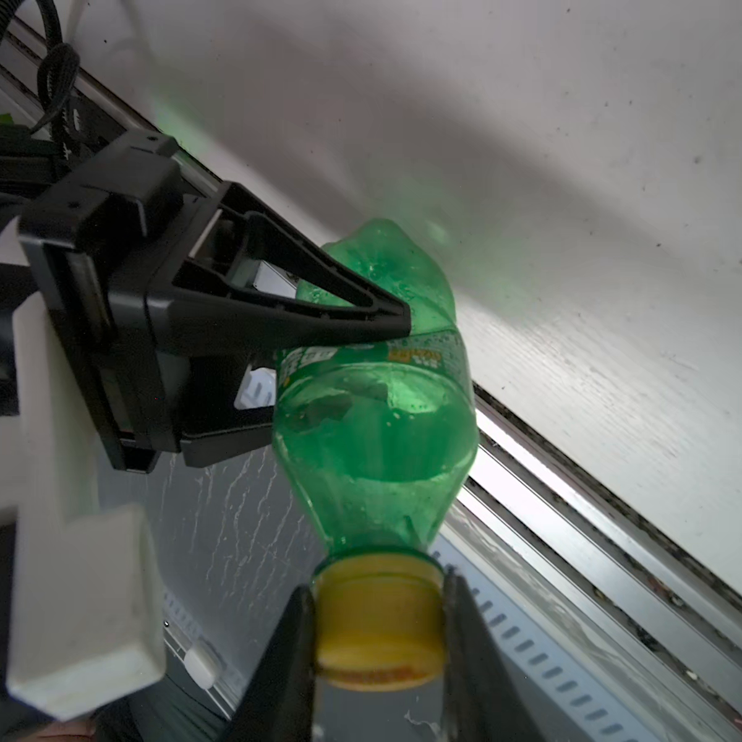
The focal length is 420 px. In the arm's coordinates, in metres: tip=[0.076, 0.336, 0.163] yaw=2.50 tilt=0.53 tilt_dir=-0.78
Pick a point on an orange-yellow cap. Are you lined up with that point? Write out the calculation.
Orange-yellow cap: at (377, 636)
Going straight down, the gripper lands at: (382, 603)
Gap right in the picture ≈ 0.006 m
Gap up in the picture ≈ 0.006 m (measured in the arm's xy plane; from this camera angle, the point appears below the landing spot)
Picture right, in the arm's axes = (cos(yaw), sin(yaw)) = (cos(2.50), sin(2.50)) = (-0.801, 0.598)
Picture up, in the arm's axes = (-sin(yaw), cos(yaw)) = (-0.598, -0.801)
Move = gap right · picture right + gap up · picture up = 0.006 · (-0.801, 0.598) + 0.006 · (-0.598, -0.801) = (-0.008, -0.001) m
Goal = tip + move = (0.076, 0.336) + (-0.008, -0.001) = (0.068, 0.335) m
Distance to move = √((-0.008)² + (-0.001)²) = 0.008 m
Lined up (within 0.02 m)? 0.008 < 0.02, so yes
